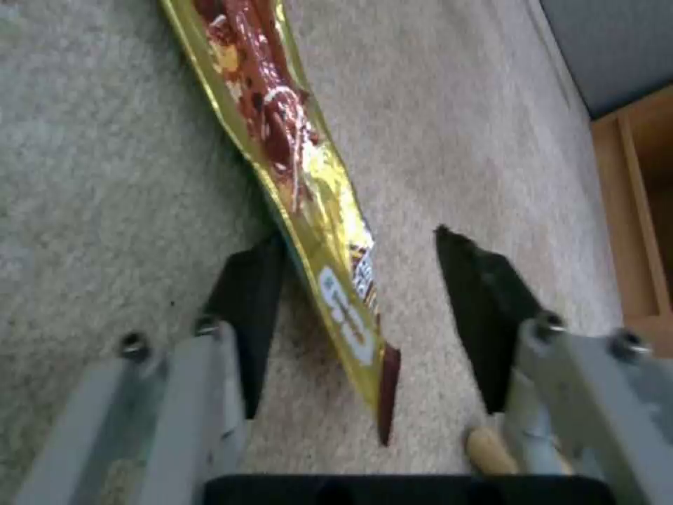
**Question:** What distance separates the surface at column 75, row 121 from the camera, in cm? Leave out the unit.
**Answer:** 10.3

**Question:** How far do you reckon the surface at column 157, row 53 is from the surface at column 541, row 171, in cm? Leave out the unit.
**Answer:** 45.3

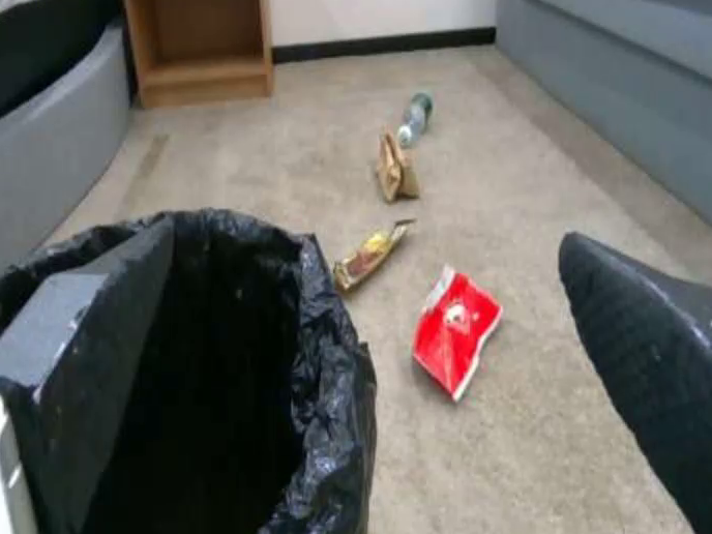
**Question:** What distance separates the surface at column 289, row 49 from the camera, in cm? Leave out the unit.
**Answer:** 179.6

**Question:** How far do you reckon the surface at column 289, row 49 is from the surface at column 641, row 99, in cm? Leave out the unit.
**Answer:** 115.3

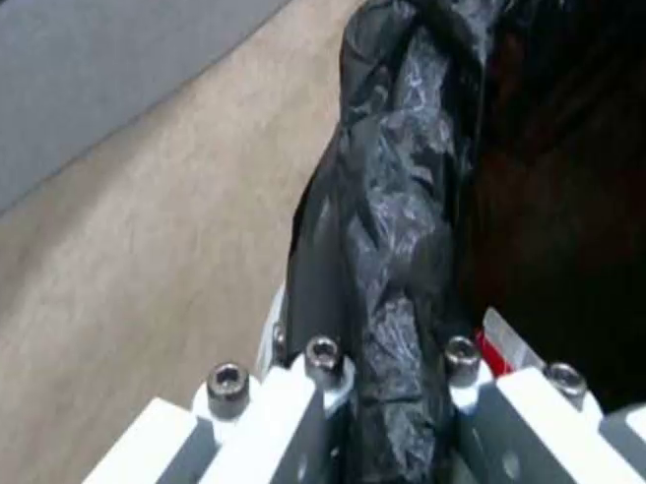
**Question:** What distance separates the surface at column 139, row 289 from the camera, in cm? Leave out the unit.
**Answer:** 51.0

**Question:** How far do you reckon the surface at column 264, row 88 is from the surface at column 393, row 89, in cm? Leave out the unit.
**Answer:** 57.8

